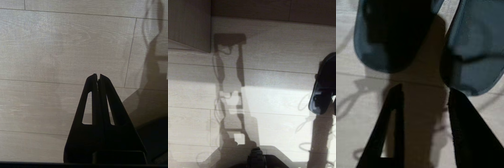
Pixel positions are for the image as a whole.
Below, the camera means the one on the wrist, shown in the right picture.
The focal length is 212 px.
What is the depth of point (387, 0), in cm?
22.8
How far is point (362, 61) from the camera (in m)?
0.263
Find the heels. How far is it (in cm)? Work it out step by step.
Pixel: (396, 22)
Edge pixels: (356, 18), (428, 29)
Apparent span = √((428 − 356)² + (29 − 18)²) = 73 px
Real span ≈ 8.5 cm
Depth = focal length × real span ÷ apparent span = 212 × 8.5 ÷ 73 = 24.7 cm
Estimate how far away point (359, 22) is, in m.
0.243
